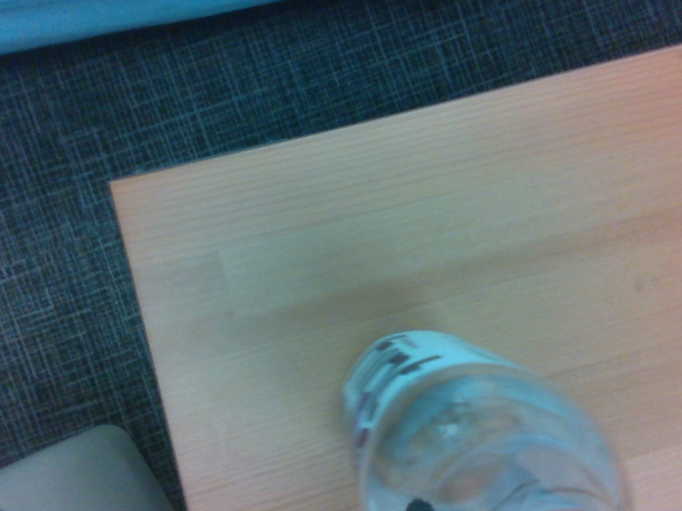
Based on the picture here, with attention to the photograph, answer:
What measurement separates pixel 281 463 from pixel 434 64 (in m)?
0.605

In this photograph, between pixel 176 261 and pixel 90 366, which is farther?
pixel 90 366

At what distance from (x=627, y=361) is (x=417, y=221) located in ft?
0.367

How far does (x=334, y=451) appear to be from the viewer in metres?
0.303

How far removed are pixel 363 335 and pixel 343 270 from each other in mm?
30

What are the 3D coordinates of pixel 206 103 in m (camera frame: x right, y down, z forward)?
(-0.152, -0.172, 0.790)

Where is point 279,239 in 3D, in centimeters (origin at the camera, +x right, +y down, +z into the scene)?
(-2.7, -0.7, 30.3)

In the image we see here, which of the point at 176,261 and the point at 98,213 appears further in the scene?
the point at 98,213

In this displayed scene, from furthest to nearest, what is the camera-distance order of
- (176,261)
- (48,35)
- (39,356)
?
(39,356) → (48,35) → (176,261)

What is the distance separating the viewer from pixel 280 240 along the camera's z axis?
0.994 feet

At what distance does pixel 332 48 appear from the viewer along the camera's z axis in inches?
31.41

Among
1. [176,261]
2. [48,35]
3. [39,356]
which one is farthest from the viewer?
[39,356]

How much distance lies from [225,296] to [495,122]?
0.464 ft

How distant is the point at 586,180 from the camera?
1.018 feet

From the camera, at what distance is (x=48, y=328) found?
0.776 m

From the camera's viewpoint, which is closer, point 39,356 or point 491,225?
point 491,225

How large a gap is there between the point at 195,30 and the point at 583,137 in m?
0.589

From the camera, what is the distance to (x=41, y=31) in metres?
0.623

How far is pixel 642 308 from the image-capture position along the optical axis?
0.310 meters

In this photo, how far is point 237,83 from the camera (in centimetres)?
79.2

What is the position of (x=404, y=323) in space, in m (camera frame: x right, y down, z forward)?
(0.028, 0.030, 0.306)

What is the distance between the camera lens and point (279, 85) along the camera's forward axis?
0.794m

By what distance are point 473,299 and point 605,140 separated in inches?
3.64
